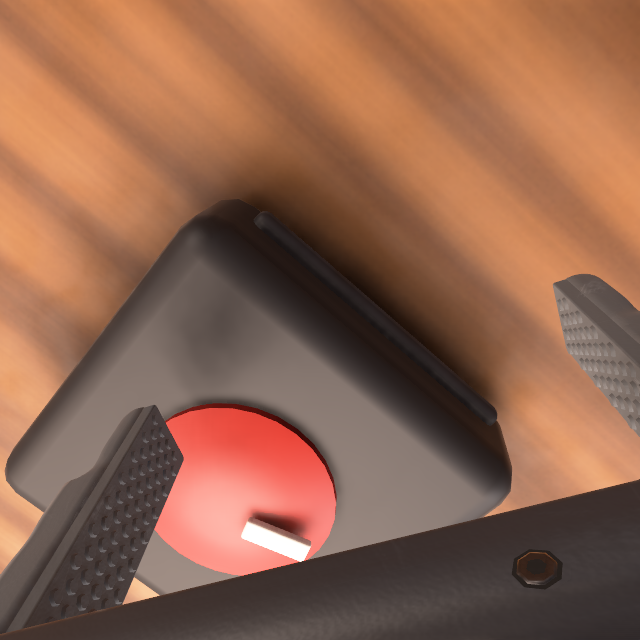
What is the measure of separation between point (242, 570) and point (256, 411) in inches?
2.50

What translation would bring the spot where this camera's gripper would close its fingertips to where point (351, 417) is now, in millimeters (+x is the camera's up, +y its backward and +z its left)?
(-15, -24, -1)

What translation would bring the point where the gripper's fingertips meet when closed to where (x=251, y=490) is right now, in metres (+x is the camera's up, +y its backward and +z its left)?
(-0.039, -0.026, 0.031)

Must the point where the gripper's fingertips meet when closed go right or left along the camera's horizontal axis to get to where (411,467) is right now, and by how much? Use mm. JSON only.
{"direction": "right", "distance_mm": 20}

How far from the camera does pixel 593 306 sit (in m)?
0.12

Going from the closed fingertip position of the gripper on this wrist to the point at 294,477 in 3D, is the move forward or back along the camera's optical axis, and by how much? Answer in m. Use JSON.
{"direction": "forward", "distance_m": 0.026}

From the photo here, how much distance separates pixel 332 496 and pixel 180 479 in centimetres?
5.0

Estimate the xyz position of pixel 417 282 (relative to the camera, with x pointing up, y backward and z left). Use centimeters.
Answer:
(1.4, -21.1, -3.6)

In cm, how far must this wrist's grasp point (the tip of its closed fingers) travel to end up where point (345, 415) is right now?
2.8

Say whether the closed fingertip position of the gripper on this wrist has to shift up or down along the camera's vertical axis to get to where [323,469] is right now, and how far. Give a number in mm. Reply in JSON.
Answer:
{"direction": "down", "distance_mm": 33}

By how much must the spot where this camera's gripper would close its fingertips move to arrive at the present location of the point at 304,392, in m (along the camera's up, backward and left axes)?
(-0.007, -0.023, 0.014)

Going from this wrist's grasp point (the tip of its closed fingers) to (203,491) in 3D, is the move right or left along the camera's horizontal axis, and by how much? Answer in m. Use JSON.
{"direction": "left", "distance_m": 0.047}

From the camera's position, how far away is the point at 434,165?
195 mm

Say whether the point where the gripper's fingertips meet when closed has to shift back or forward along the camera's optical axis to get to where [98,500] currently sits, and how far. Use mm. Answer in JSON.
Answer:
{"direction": "back", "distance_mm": 32}

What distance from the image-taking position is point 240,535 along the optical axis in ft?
0.62

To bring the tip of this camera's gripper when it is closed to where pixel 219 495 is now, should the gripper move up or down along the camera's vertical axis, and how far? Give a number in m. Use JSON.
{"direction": "down", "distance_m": 0.041}

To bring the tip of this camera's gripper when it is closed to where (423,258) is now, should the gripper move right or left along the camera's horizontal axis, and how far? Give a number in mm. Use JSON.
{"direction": "right", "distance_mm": 29}

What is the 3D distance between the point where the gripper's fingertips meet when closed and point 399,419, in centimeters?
3.1

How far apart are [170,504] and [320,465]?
0.05m

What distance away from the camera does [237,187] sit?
207mm
